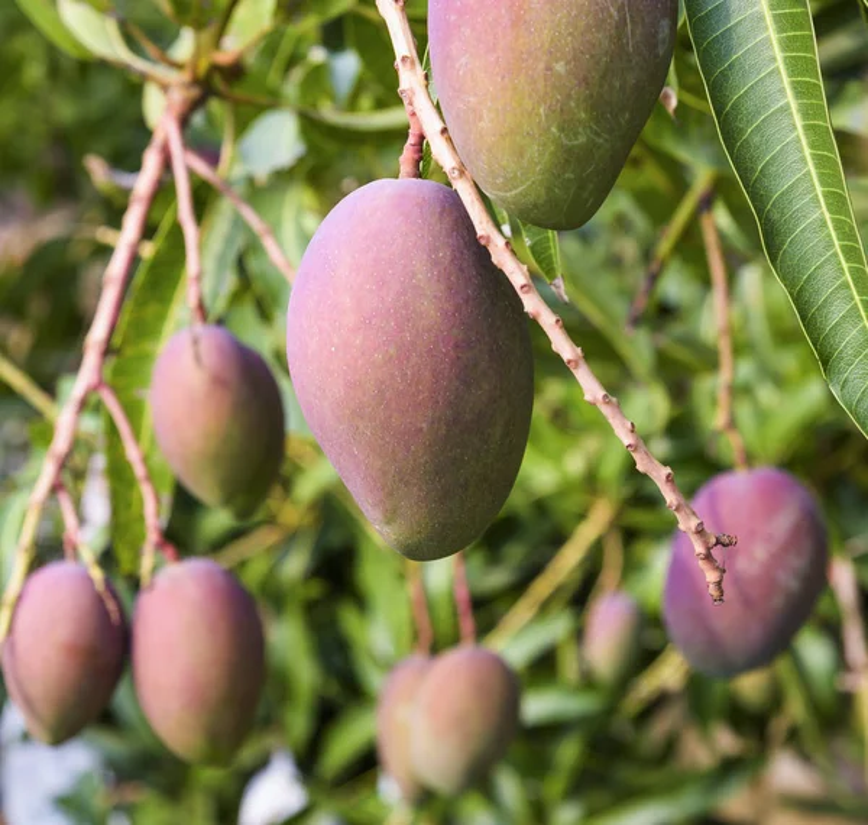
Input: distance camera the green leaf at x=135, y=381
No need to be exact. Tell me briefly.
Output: About 0.85 m from the camera.
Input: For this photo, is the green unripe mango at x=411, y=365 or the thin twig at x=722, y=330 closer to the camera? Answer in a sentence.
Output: The green unripe mango is closer to the camera.
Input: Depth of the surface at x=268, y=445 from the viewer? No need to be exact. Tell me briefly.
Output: 0.75 m.
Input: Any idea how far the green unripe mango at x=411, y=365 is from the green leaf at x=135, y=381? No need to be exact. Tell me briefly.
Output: 0.31 m
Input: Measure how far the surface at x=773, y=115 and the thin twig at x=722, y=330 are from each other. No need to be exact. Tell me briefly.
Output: About 0.24 m, straight-line.
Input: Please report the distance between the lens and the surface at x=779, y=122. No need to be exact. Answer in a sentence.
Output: That's 0.57 m.
